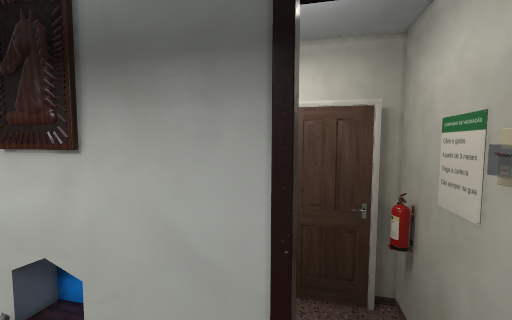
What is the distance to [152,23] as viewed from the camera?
0.677 metres

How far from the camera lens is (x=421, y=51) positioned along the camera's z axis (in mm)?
2053

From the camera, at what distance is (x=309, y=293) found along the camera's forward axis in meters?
2.652

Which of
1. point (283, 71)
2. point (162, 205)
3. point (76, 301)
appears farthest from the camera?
point (76, 301)

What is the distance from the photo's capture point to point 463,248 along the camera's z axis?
56.32 inches

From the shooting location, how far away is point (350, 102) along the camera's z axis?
241.9 centimetres

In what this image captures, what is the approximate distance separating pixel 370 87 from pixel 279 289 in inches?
94.08

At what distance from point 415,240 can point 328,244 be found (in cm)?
78.6

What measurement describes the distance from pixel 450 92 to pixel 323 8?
1.113 metres

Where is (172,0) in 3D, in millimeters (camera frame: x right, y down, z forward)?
(-221, -423, 659)

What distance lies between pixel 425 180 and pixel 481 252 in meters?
0.744

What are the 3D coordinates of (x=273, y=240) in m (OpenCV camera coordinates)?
(0.044, 0.202, 0.623)

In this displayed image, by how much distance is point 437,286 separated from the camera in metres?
1.717

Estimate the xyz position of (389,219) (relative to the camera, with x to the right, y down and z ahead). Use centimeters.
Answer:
(135.3, 60.3, 252.2)

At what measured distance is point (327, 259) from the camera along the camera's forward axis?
8.481 feet

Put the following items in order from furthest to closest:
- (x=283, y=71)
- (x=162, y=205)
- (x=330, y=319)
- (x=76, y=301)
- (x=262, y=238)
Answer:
(x=330, y=319)
(x=76, y=301)
(x=162, y=205)
(x=262, y=238)
(x=283, y=71)

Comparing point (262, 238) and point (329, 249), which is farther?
point (329, 249)

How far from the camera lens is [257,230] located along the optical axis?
0.648m

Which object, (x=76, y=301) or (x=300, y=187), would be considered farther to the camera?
(x=300, y=187)

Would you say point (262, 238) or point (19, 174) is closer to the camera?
point (262, 238)

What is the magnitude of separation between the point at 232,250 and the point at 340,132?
2.091 m

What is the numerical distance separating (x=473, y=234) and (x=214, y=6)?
1.666 metres

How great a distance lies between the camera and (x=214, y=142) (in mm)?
659
